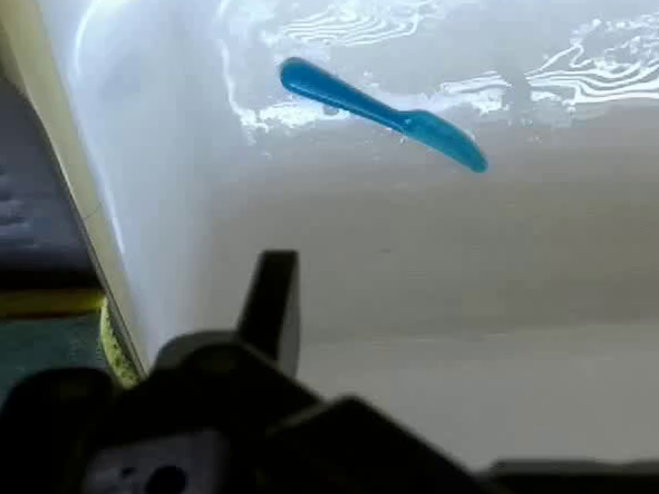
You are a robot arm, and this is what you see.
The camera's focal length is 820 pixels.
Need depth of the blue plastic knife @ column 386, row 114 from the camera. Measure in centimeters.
59.0 centimetres
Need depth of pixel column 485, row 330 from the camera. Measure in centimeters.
72.6 centimetres
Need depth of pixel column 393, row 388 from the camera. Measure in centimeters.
74.2 centimetres
